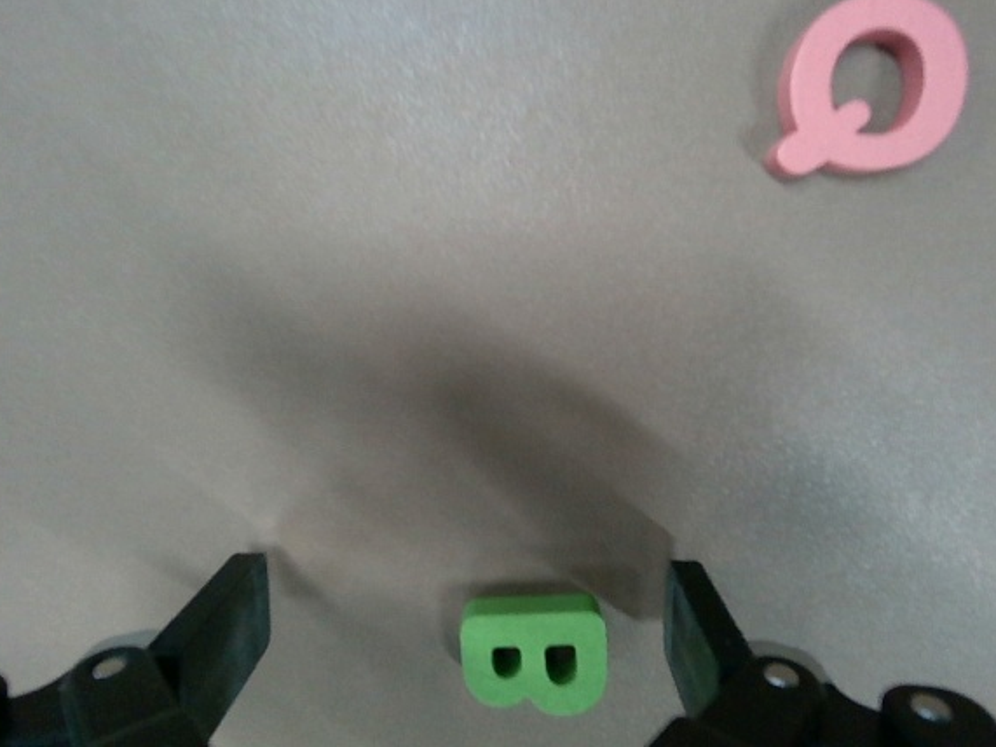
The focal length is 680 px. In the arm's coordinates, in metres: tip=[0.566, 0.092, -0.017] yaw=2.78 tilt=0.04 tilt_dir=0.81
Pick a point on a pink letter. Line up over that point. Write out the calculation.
Pink letter: pixel (824, 135)
Where the gripper would land: (467, 591)
Gap right in the picture ≈ 0.072 m
Gap up in the picture ≈ 0.103 m
Picture right, in the arm's axes = (cos(yaw), sin(yaw)) = (cos(2.78), sin(2.78)) = (-0.935, 0.354)
Picture up, in the arm's axes = (-sin(yaw), cos(yaw)) = (-0.354, -0.935)
Move = gap right * picture right + gap up * picture up = 0.072 * (-0.935, 0.354) + 0.103 * (-0.354, -0.935) = (-0.104, -0.071) m
New position = tip + move = (0.566, 0.092) + (-0.104, -0.071) = (0.462, 0.021) m
Distance to move = sqrt((-0.104)^2 + (-0.071)^2) = 0.126 m
Lined up to begin with (within 0.02 m)? 0.126 >= 0.02, so no
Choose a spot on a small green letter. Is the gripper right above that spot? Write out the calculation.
Small green letter: pixel (529, 646)
Where the gripper would land: (467, 591)
Gap right in the picture ≈ 0.015 m
Gap up in the picture ≈ -0.002 m
Picture right, in the arm's axes = (cos(yaw), sin(yaw)) = (cos(2.78), sin(2.78)) = (-0.935, 0.354)
Picture up, in the arm's axes = (-sin(yaw), cos(yaw)) = (-0.354, -0.935)
Move = gap right * picture right + gap up * picture up = 0.015 * (-0.935, 0.354) + (-0.002) * (-0.354, -0.935) = (-0.013, 0.007) m
New position = tip + move = (0.566, 0.092) + (-0.013, 0.007) = (0.553, 0.099) m
Distance to move = sqrt((-0.013)^2 + 0.007^2) = 0.015 m
Lined up (within 0.02 m)? 0.015 < 0.02, so yes
